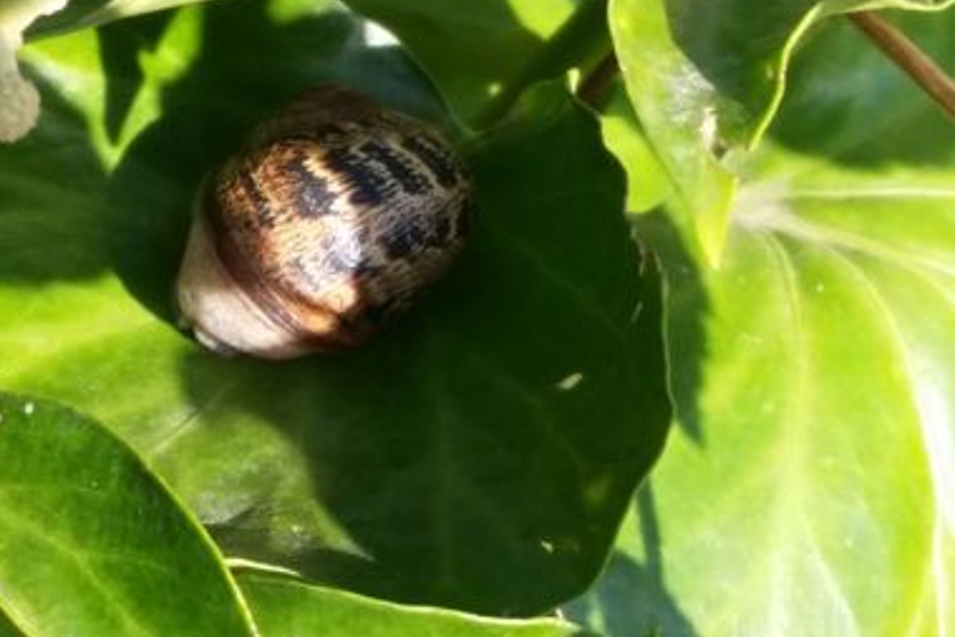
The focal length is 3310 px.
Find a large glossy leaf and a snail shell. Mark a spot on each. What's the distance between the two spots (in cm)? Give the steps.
Large glossy leaf: at (303, 436), depth ~ 32.7 cm
Snail shell: at (321, 227), depth ~ 33.8 cm
Gap across the image ~ 2.1 cm
Depth gap = 33.8 - 32.7 = 1.1 cm
Total distance = sqrt(gap across the image**2 + depth gap**2) = sqrt(2.1**2 + 1.1**2) = 2.4 cm
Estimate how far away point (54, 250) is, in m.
0.331
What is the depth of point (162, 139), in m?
0.341
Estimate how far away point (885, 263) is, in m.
0.370
